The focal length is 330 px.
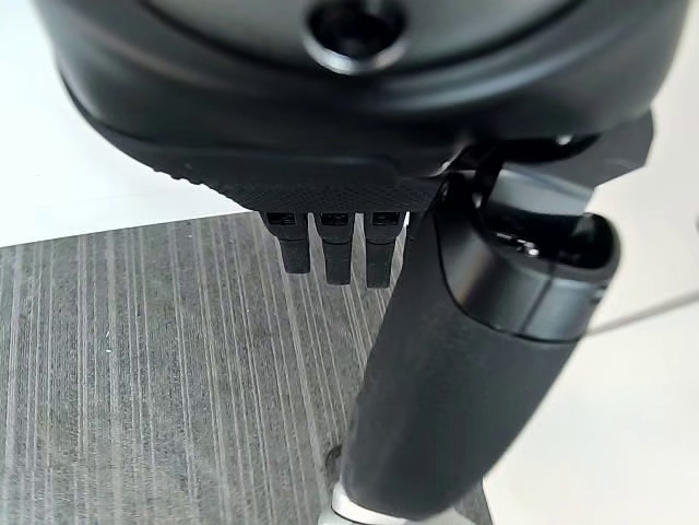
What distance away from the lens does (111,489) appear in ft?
1.555

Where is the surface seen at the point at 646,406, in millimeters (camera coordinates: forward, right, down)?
(258, 218, 101)

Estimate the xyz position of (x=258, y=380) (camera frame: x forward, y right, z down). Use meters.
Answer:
(0.531, -0.172, 0.165)

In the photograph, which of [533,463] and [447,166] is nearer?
[447,166]

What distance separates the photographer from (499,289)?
1.95 inches

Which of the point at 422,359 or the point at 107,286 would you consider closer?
the point at 422,359

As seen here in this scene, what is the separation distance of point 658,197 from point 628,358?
0.128 metres

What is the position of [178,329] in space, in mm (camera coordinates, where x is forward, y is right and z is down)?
(544, -306, 86)

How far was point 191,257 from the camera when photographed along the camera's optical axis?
1.908 feet

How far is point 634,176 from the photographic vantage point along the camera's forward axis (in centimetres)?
23.2

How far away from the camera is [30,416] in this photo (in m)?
0.488

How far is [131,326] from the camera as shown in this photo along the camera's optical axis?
0.539 m

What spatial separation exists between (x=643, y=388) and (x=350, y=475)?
0.928ft

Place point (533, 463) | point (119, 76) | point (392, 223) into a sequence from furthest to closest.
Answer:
point (533, 463)
point (392, 223)
point (119, 76)

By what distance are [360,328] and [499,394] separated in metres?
0.516

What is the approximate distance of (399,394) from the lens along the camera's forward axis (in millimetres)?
65

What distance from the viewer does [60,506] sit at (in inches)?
18.10

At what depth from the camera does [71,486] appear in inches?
18.47

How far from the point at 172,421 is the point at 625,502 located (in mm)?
567

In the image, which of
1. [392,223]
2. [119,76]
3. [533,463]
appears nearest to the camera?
[119,76]

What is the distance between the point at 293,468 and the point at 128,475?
0.237 meters

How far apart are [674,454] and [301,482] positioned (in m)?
0.447

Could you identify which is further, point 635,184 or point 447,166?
point 635,184
